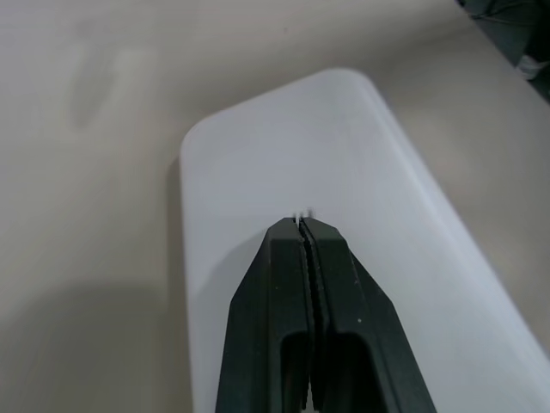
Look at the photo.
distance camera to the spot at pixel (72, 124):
19cm
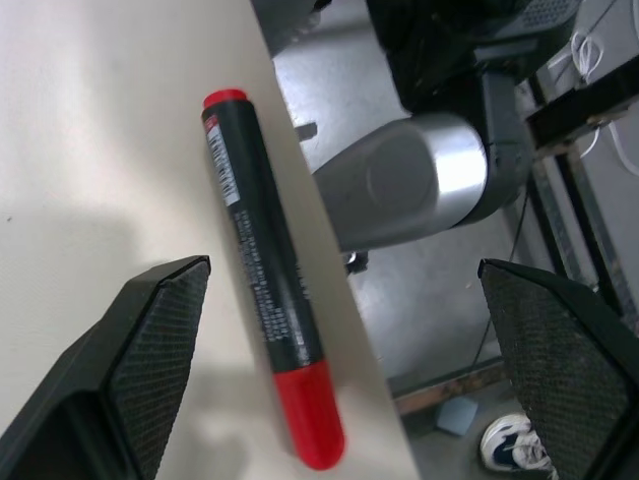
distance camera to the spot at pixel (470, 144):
26cm
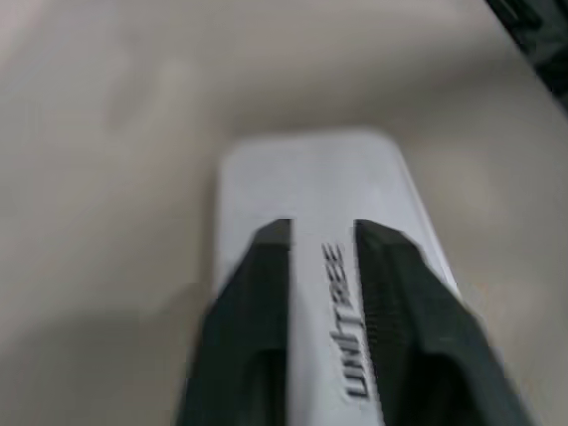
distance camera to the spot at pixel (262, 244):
8cm
